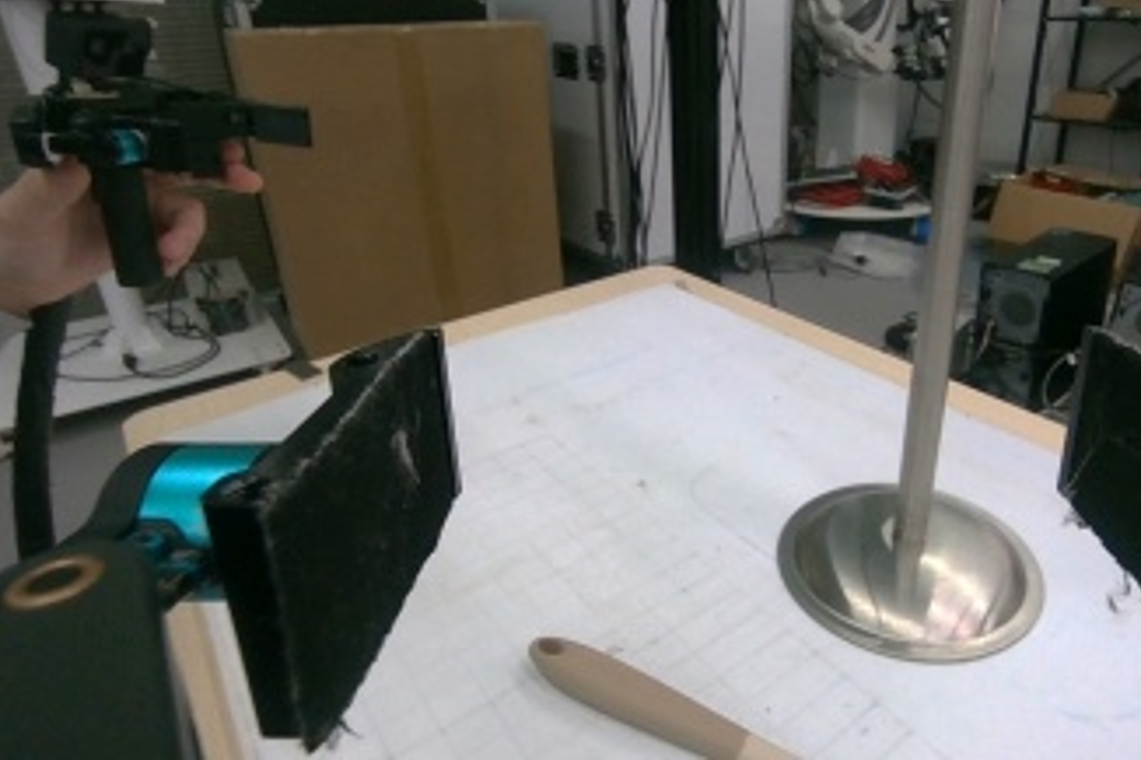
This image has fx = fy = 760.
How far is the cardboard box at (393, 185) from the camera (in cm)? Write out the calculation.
Physical size ≈ 70.9 cm
Endpoints: (267, 195), (550, 174)
Size in the image = √((550 − 267)² + (195 − 174)²) = 284 px
Depth = focal length × physical size ÷ size in the image = 760 × 70.9 ÷ 284 = 189.7 cm
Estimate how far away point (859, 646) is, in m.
0.387
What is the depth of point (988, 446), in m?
0.550
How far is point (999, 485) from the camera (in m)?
0.506
